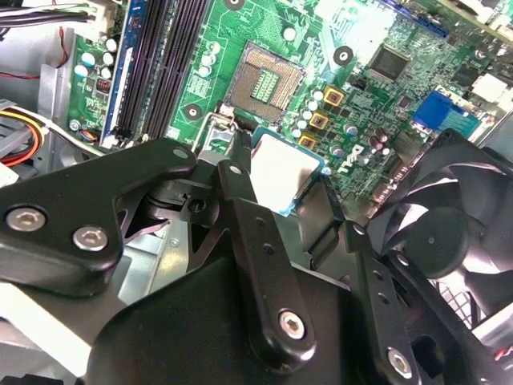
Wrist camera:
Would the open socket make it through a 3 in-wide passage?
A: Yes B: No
A: Yes
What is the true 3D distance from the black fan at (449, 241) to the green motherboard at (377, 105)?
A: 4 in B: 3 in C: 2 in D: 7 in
A: 4 in
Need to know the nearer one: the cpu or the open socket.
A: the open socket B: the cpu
B: the cpu
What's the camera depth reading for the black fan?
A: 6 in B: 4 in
A: 6 in
